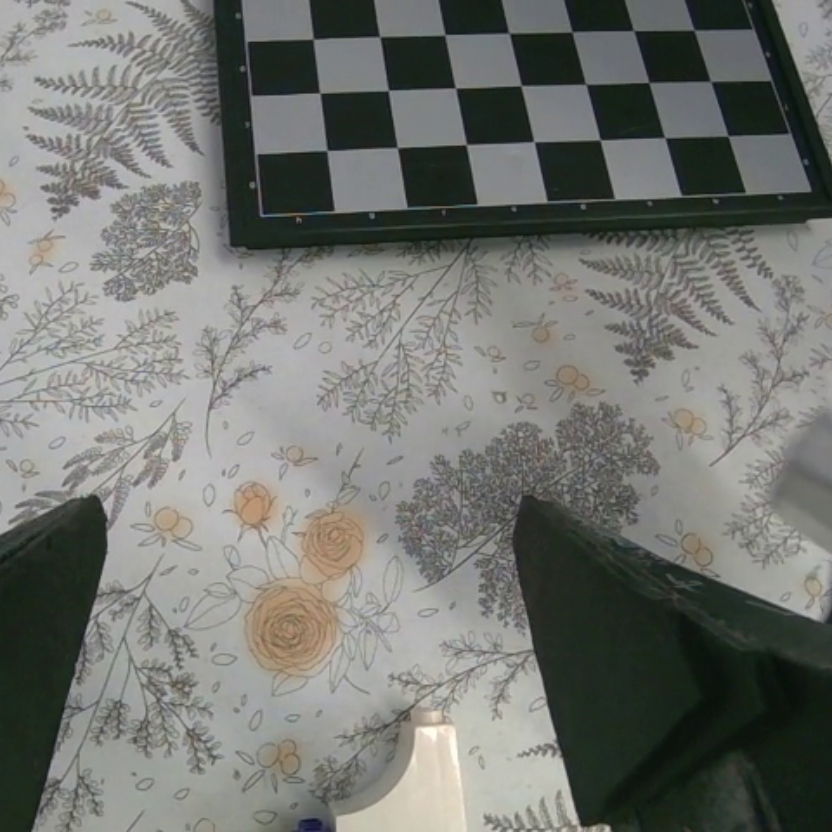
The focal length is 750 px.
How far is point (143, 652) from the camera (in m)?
0.31
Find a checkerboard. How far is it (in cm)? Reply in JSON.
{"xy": [437, 117], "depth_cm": 38.1}
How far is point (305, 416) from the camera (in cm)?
34.8
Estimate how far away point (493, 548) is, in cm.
33.5
